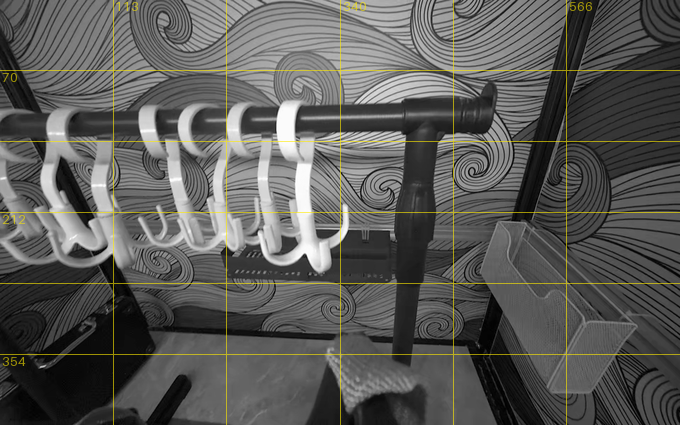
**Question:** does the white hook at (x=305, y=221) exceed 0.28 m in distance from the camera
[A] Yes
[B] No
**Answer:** B

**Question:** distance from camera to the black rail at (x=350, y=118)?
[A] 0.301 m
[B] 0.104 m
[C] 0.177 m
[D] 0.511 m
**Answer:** C

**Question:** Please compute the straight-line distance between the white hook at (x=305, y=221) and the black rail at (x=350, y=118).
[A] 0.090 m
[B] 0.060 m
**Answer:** A

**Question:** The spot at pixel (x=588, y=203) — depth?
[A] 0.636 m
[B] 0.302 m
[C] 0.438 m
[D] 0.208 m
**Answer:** C

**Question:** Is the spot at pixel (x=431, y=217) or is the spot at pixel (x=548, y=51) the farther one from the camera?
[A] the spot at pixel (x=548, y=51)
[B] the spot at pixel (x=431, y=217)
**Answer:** A

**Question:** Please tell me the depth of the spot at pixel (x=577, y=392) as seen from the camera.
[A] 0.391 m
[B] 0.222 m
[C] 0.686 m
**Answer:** A

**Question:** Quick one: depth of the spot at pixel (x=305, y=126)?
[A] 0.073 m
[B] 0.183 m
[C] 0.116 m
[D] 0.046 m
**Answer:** B

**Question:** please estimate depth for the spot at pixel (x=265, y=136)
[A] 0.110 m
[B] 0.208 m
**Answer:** B

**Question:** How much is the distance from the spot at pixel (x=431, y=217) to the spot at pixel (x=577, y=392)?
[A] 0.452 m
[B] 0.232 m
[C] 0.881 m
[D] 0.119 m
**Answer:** A

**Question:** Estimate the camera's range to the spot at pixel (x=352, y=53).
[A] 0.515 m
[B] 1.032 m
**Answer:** A

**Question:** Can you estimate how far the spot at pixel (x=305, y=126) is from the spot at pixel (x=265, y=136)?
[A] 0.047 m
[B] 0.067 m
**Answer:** A

